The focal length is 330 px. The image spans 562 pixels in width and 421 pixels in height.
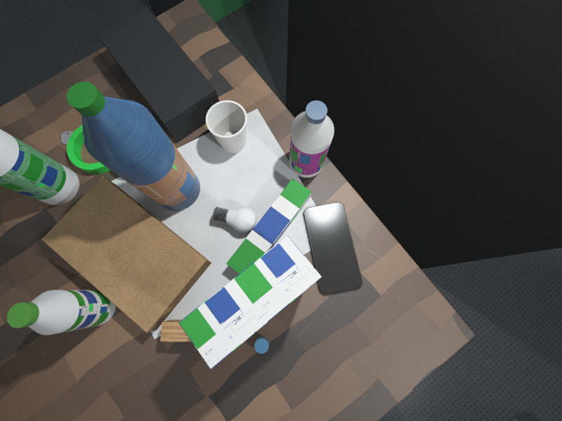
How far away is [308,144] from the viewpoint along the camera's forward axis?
0.502 metres

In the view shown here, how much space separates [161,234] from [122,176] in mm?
151

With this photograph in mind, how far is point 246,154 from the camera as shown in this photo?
646mm

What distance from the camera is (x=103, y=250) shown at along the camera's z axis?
0.555m

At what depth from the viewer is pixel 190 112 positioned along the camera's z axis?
0.599 metres

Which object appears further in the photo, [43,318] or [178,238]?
[178,238]

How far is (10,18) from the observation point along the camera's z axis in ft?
5.550

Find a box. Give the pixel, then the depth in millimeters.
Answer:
[127, 254], 553 millimeters

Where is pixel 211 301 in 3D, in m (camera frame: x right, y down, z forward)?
(-0.081, 0.105, 0.379)

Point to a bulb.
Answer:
(236,217)

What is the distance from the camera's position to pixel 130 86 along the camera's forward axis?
2.239ft

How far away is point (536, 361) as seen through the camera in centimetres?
130.5

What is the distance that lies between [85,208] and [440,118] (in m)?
0.743

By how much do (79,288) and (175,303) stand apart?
7.19 inches

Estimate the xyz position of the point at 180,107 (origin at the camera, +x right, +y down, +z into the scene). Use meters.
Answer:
(-0.178, -0.184, 0.584)

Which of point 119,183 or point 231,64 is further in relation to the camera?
point 231,64

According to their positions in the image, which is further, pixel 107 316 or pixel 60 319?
pixel 107 316

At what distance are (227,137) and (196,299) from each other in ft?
0.946

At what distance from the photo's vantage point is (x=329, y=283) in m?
0.580
